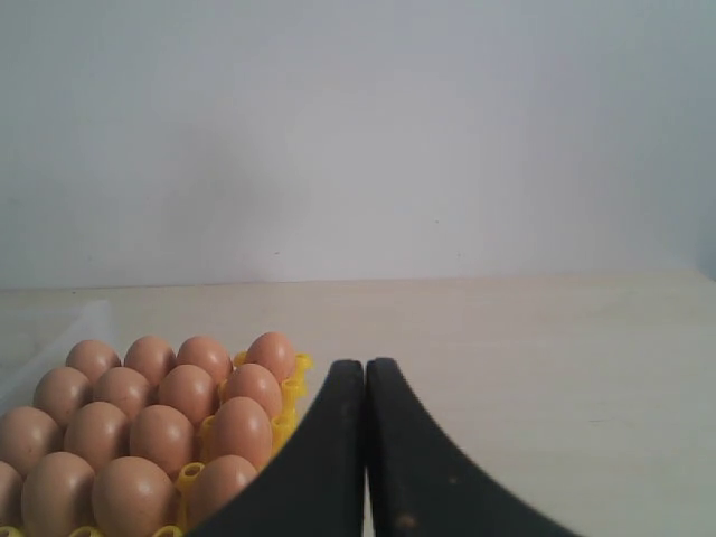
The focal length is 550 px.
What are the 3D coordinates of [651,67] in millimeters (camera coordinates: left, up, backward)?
(-328, 198, -618)

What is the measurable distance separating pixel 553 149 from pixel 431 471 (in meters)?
0.64

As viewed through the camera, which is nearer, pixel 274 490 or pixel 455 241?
pixel 274 490

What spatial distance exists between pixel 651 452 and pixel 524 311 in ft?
0.75

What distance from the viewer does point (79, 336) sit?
0.49m

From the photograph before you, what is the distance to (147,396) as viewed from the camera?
1.299 feet

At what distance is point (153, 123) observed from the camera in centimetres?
65.1

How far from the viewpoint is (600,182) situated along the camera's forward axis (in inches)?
26.50

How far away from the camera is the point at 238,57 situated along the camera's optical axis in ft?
2.03

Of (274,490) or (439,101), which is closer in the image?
(274,490)

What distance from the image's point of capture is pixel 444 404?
477 mm

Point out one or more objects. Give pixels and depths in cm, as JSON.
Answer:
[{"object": "brown eggs", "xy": [241, 427], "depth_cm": 34.1}, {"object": "yellow tray", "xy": [292, 389], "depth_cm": 41.3}]

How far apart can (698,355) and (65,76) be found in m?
0.73

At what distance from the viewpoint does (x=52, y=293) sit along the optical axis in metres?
0.71

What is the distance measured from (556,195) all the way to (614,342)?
0.648ft

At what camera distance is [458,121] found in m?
0.65

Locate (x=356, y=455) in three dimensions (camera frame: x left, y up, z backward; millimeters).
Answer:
(0, -33, -86)
